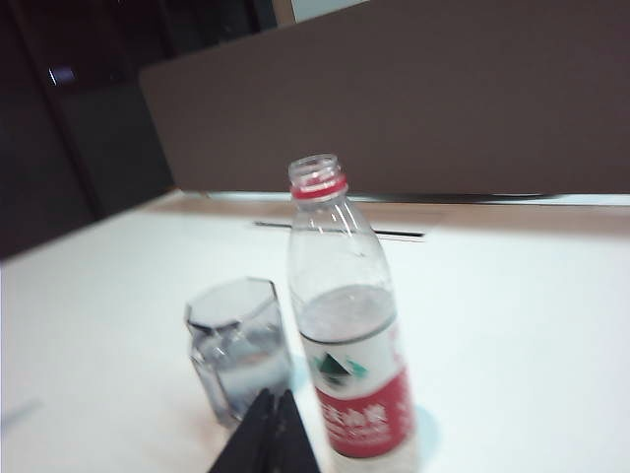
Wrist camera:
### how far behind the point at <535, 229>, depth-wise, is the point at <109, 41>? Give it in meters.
2.23 m, approximately.

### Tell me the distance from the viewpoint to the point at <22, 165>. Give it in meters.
It's 2.53 m away.

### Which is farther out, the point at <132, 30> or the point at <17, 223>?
The point at <132, 30>, it's more distant.

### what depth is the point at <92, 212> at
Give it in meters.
Looks like 2.84 m.

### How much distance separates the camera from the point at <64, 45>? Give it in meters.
Roughly 2.64 m.

